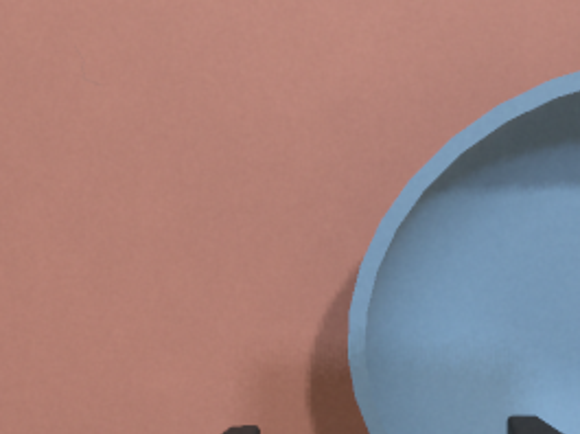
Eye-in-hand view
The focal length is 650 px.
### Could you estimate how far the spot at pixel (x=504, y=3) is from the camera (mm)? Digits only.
115

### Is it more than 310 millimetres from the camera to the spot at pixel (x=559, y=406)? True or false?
false

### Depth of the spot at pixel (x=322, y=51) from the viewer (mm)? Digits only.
124

